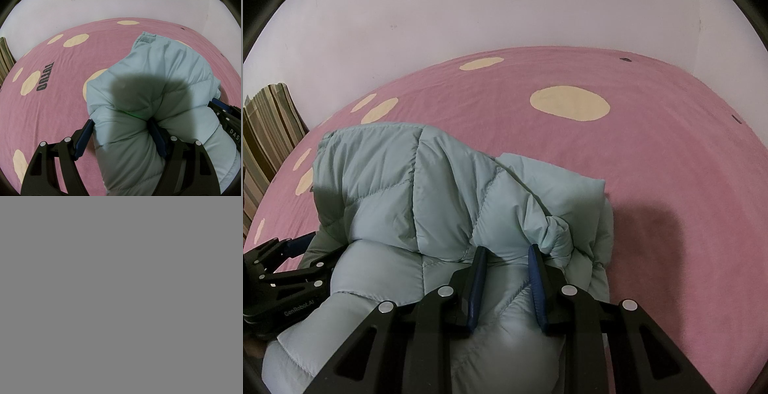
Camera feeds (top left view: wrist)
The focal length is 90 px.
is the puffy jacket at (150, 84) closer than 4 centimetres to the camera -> No
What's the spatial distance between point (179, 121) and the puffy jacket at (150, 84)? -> My estimate is 4.8 centimetres.
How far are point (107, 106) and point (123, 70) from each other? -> My estimate is 3.9 centimetres.
